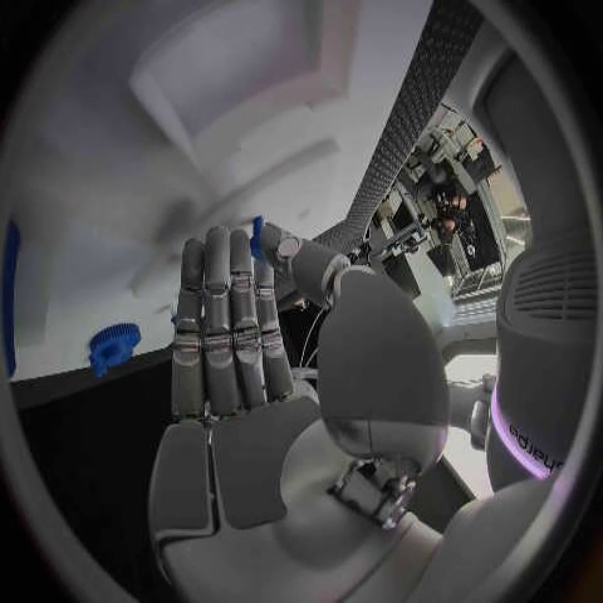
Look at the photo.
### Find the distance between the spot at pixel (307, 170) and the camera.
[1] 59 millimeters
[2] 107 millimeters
2

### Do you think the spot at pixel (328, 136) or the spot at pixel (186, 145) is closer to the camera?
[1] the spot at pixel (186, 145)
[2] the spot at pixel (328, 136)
1

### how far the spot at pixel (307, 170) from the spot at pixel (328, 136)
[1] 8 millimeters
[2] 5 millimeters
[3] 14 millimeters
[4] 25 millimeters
4

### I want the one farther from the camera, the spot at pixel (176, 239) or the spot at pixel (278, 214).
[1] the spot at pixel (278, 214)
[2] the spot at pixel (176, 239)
1

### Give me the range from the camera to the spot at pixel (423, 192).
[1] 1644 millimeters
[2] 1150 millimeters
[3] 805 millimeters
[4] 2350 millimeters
1

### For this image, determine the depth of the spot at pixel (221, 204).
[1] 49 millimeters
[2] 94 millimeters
2

